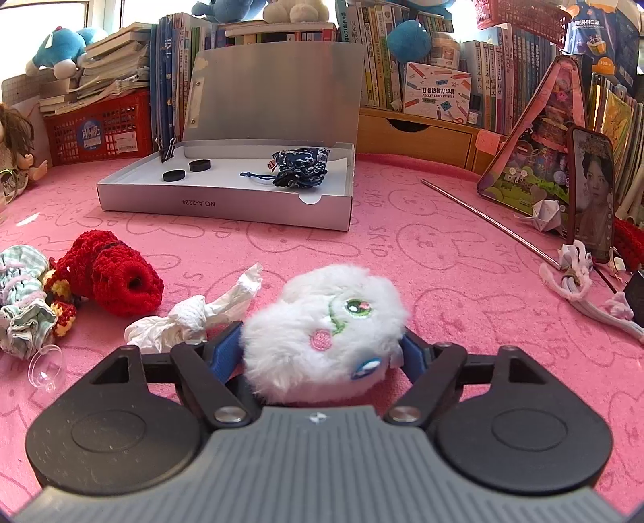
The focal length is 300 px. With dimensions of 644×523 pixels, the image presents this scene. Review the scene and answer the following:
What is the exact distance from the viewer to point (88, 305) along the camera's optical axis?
0.544 feet

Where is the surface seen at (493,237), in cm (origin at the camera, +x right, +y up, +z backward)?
(18.9, 2.0, -28.5)

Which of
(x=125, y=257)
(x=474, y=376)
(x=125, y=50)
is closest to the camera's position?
(x=474, y=376)

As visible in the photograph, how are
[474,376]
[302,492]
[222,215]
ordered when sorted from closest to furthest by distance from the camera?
[302,492] < [474,376] < [222,215]

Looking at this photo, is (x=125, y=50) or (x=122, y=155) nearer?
(x=125, y=50)

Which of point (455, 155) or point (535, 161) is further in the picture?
point (455, 155)

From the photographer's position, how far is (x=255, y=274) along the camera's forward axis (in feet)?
0.531

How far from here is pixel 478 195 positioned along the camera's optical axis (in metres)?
0.396

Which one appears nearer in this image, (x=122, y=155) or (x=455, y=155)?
(x=455, y=155)

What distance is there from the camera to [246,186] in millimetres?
355

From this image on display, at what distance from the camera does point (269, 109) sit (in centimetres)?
45.5

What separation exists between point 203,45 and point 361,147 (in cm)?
36.4

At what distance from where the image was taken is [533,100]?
0.273 metres

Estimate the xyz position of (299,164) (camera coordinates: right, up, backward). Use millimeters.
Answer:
(-22, 107, -342)

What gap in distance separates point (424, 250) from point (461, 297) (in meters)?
0.065

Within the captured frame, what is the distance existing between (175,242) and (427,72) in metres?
0.456

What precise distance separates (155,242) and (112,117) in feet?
1.521

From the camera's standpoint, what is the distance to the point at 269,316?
0.117m

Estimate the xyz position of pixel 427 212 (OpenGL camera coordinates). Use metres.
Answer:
(0.124, 0.049, -0.324)

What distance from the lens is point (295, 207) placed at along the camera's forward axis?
26.2 cm

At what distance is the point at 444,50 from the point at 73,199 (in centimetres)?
63.7

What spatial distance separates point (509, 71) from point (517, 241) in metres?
0.352

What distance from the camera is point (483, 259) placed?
246 millimetres
